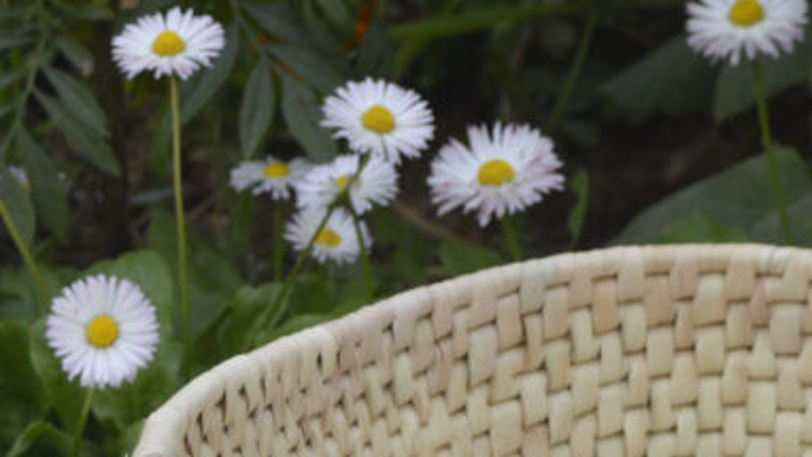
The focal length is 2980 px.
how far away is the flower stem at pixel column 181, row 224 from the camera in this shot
71.9 cm

